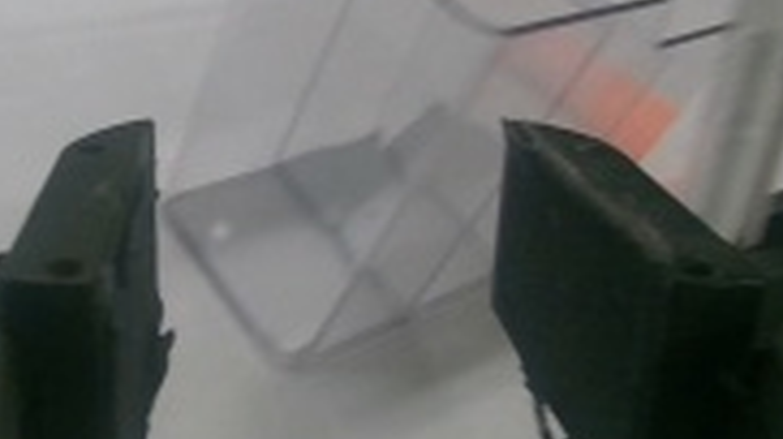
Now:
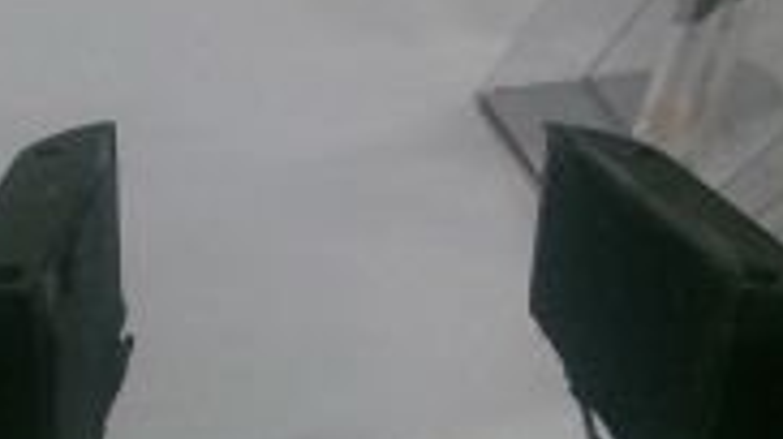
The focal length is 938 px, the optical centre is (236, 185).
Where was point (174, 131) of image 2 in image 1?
out of view
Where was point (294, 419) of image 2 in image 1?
out of view
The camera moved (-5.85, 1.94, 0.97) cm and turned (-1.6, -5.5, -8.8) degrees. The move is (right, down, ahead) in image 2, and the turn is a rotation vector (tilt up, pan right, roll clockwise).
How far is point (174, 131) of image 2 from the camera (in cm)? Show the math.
In image 1: out of view, so can't triangulate
Depth ≈ 19.6 cm
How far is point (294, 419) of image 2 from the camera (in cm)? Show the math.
In image 1: out of view, so can't triangulate
Depth ≈ 16.1 cm
